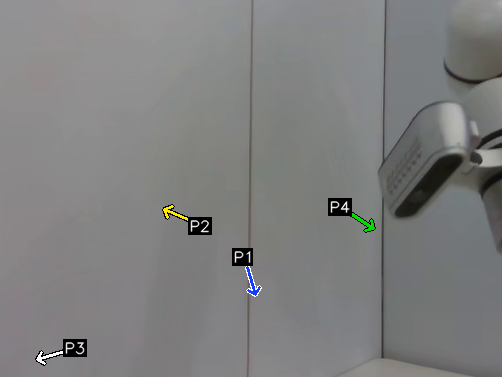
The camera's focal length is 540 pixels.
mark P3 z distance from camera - 471 millimeters
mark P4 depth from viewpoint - 983 millimeters
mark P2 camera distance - 589 millimeters
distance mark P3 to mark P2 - 195 millimeters
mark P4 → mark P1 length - 352 millimeters
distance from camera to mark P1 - 714 millimeters
